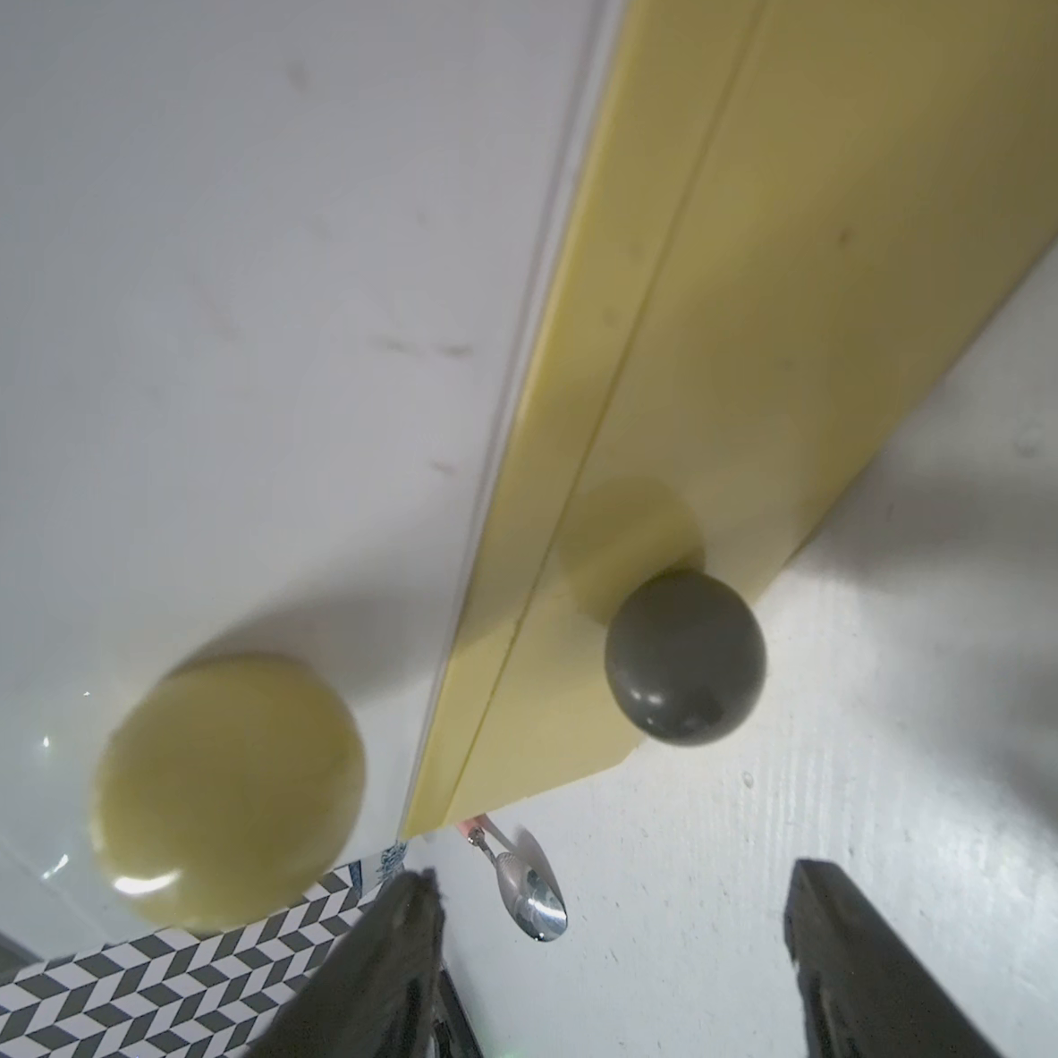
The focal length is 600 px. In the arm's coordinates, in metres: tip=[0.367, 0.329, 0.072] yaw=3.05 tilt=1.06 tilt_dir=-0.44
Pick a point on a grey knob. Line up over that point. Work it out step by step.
Grey knob: pixel (683, 659)
Going straight down, the gripper lands at: (827, 773)
Gap right in the picture ≈ 0.001 m
Gap up in the picture ≈ 0.031 m
Picture right, in the arm's axes = (cos(yaw), sin(yaw)) = (cos(3.05), sin(3.05)) = (-0.996, 0.091)
Picture up, in the arm's axes = (-sin(yaw), cos(yaw)) = (-0.091, -0.996)
Move = gap right × picture right + gap up × picture up = 0.001 × (-0.996, 0.091) + 0.031 × (-0.091, -0.996) = (-0.004, -0.031) m
Goal = tip + move = (0.367, 0.329) + (-0.004, -0.031) = (0.363, 0.298) m
Distance to move = √((-0.004)² + (-0.031)²) = 0.031 m
Lined up before moving (within 0.02 m)? 0.031 ≥ 0.02, so no
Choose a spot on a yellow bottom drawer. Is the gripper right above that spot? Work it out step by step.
Yellow bottom drawer: pixel (833, 263)
Going straight down, the gripper lands at: (827, 773)
Gap right in the picture ≈ 0.025 m
Gap up in the picture ≈ 0.083 m
Picture right, in the arm's axes = (cos(yaw), sin(yaw)) = (cos(3.05), sin(3.05)) = (-0.996, 0.091)
Picture up, in the arm's axes = (-sin(yaw), cos(yaw)) = (-0.091, -0.996)
Move = gap right × picture right + gap up × picture up = 0.025 × (-0.996, 0.091) + 0.083 × (-0.091, -0.996) = (-0.032, -0.080) m
Goal = tip + move = (0.367, 0.329) + (-0.032, -0.080) = (0.335, 0.249) m
Distance to move = √((-0.032)² + (-0.080)²) = 0.086 m
Lined up (within 0.02 m)? 0.086 ≥ 0.02, so no
